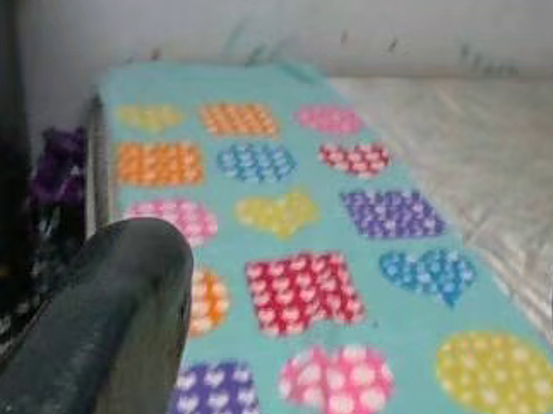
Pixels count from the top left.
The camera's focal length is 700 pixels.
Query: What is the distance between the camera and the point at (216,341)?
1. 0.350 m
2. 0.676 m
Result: 2
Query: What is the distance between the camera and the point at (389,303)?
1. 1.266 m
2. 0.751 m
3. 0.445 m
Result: 2
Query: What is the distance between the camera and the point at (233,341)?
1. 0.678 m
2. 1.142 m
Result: 1
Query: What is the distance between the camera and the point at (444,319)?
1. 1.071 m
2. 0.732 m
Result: 2
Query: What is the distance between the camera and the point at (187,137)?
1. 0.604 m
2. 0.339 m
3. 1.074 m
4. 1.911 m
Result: 3
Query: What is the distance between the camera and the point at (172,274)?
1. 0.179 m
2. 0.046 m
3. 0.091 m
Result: 3
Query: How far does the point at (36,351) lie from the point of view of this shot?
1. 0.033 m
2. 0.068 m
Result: 2
